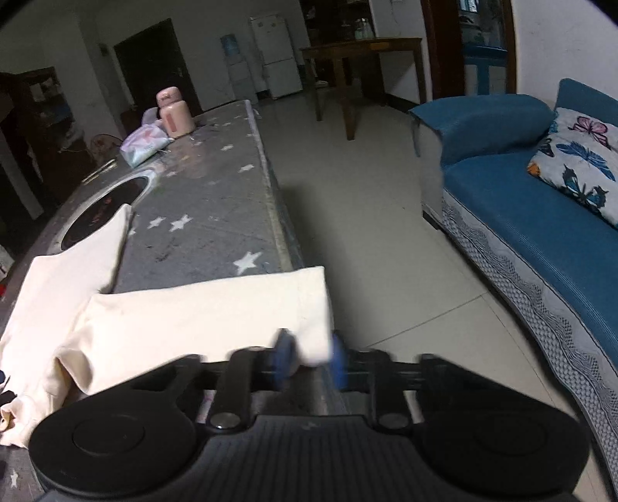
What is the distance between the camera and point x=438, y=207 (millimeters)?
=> 1017 mm
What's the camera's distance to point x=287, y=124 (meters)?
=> 2.664 m
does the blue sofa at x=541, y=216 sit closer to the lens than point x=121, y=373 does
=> no
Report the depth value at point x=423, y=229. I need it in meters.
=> 1.176 m
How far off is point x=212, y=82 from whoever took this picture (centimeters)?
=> 368.6 cm
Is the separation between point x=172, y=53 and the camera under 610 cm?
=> yes
